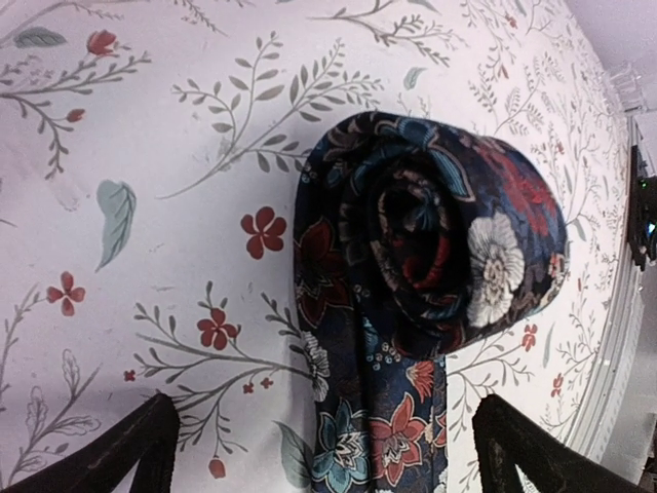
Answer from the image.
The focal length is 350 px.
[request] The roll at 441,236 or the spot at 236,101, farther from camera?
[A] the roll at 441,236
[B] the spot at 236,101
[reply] [B] the spot at 236,101
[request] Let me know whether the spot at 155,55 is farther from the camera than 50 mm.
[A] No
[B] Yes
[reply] [B] Yes
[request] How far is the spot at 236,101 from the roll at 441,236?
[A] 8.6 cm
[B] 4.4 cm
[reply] [A] 8.6 cm
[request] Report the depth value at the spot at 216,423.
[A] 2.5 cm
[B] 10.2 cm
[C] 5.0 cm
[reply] [B] 10.2 cm
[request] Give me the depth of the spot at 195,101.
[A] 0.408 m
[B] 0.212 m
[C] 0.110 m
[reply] [C] 0.110 m
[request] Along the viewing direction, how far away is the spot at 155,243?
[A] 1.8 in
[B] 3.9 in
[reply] [B] 3.9 in
